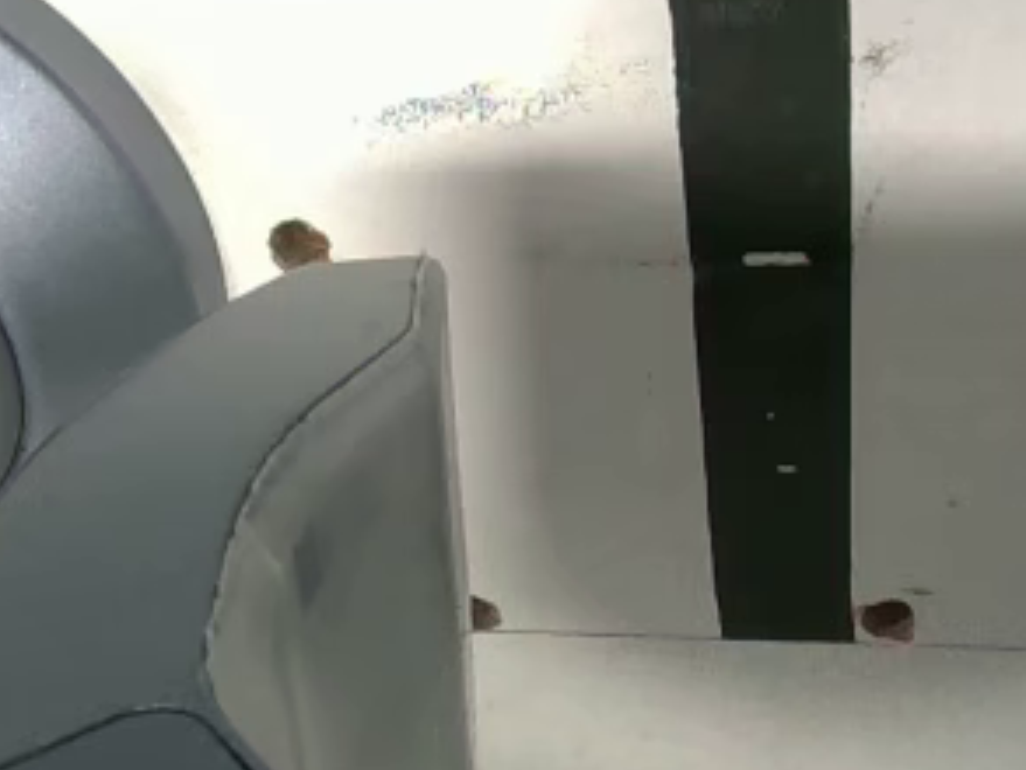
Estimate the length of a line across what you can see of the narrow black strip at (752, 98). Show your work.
True span ≈ 2.0 cm
Edges: (676, 100), (848, 97)
Span in the image = √((848 - 676)² + (100 - 97)²) = 172 px
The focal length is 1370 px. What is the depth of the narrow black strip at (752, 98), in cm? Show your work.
Distance = focal length · true span / span in the image = 1370 · 2.0 / 172 = 15.9 cm
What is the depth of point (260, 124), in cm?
17.7
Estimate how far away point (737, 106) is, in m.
0.16
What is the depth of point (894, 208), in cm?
16.7
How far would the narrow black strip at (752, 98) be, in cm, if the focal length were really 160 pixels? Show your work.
Distance = focal length · true span / span in the image = 160 · 2.0 / 172 = 1.9 cm
